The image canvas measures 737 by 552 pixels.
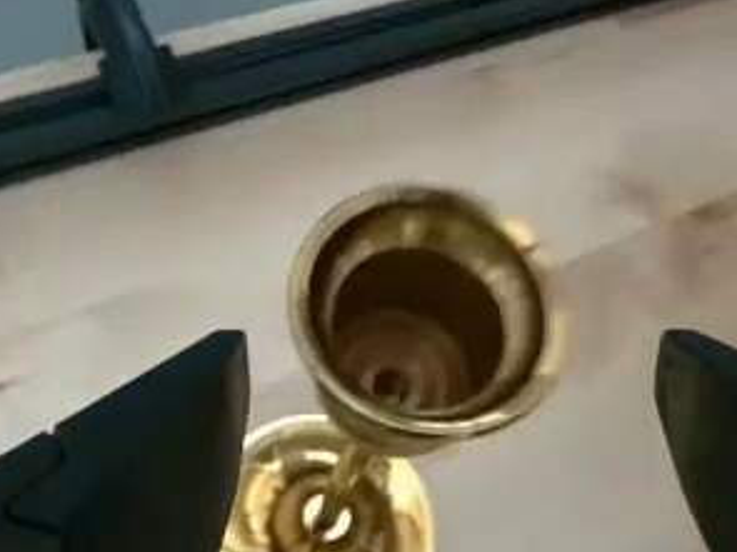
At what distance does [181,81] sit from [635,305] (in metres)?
0.18

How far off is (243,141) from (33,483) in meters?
0.23

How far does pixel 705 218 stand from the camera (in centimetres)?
30.7

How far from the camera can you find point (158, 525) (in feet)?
0.25

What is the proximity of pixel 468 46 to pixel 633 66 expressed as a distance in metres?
0.07

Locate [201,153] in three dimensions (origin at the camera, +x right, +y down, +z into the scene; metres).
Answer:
(-0.059, -0.043, 0.283)

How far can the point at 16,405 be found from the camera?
23.6 centimetres

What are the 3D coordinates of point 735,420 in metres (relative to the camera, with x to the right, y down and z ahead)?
(0.039, 0.015, 0.087)

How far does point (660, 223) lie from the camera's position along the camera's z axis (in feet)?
0.99

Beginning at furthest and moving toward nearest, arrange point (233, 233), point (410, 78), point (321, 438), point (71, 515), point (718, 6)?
point (718, 6), point (410, 78), point (233, 233), point (321, 438), point (71, 515)

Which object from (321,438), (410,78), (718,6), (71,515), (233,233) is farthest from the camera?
(718,6)

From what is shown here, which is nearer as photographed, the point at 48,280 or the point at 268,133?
the point at 48,280

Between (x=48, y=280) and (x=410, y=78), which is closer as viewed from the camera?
(x=48, y=280)

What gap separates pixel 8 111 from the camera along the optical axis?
10.23 inches

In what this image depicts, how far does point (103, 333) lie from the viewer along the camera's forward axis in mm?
249

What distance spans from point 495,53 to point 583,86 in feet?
0.13

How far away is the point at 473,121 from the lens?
0.31m

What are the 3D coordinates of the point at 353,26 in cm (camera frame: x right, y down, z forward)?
(-0.6, -9.6, 30.5)

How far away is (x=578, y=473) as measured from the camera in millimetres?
254

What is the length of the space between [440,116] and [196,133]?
3.63 inches

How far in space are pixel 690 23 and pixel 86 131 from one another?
0.862 ft

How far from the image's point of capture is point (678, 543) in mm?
249

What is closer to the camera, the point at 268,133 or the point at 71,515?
the point at 71,515
